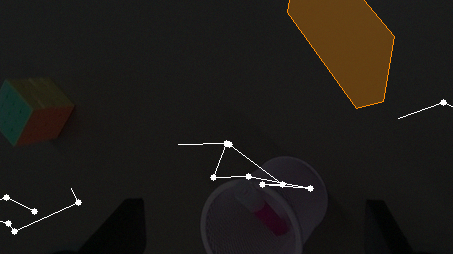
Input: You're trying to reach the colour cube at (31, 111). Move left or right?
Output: Left
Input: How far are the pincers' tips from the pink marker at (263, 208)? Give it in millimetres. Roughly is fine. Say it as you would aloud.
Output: One hundred fifty-five millimetres
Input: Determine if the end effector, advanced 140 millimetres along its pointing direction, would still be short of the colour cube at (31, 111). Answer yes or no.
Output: Yes
